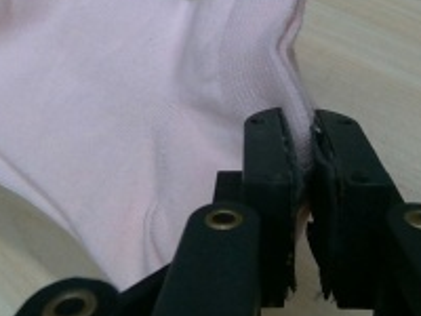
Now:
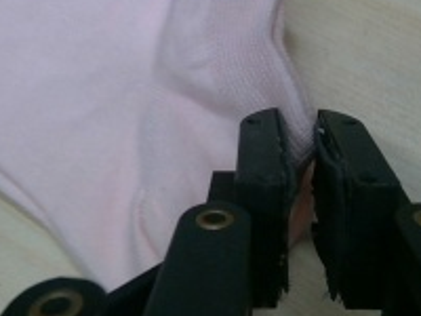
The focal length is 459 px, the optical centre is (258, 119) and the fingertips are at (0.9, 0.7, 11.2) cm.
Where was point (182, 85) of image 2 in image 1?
[194, 98]
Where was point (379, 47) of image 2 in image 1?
[338, 88]
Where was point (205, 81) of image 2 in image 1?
[214, 93]
